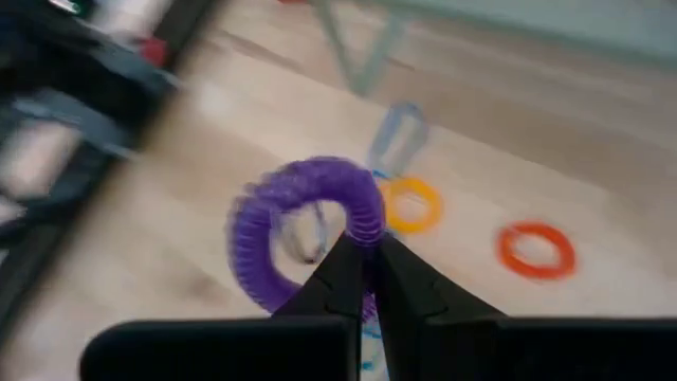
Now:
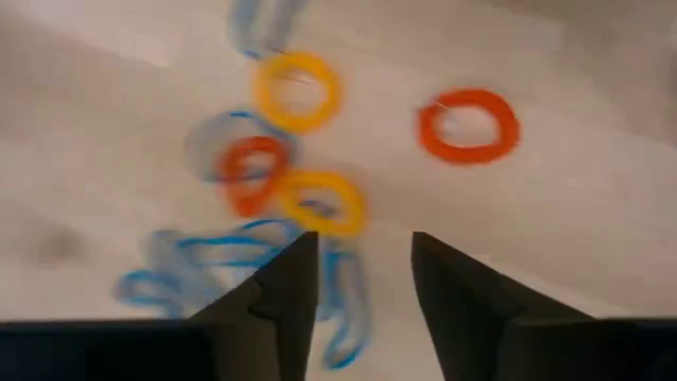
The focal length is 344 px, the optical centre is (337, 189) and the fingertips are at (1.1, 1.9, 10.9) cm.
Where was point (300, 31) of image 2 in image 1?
[417, 165]
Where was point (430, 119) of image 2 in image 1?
[505, 239]
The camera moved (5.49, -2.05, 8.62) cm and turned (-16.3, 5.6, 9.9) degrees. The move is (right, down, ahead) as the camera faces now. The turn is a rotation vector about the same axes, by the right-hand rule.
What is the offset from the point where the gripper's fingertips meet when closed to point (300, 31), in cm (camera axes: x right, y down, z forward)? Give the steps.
In image 1: (417, 165)
Lens distortion: small
Without the rotation = (417, 165) rotated by (16.3, -5.6, -9.9) degrees = (372, 52)
Disparity in x = 372 - 300 = 72 px
Pixels from centre = 372 - 337 = 35 px
Depth = (focal length · move right - pixels from centre · move ahead) / disparity = (344 · 5.49 - 35 · 8.62) / 72 = (1888.56 - 301.7) / 72 = 1586.86 / 72 = 22.0 cm
Right of the camera ≈ -2.4 cm
Down from the camera ≈ -10.3 cm
Offset = (right, down, depth) - fingertips = (-2.4, -10.3, 22.0) - (1.1, 1.9, 10.9) = (-3.5, -12.2, 11.1) cm
Between the fingers? no
